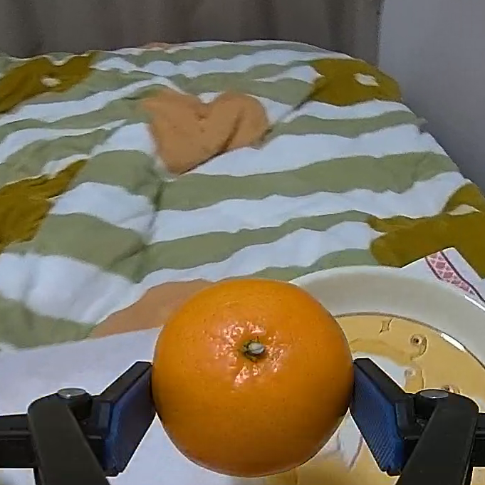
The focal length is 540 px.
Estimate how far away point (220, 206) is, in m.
0.755
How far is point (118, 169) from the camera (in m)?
0.722
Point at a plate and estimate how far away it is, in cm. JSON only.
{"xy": [426, 332], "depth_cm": 33.9}
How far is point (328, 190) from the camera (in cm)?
76.8
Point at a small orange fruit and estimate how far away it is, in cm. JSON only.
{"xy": [252, 367], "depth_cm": 12.7}
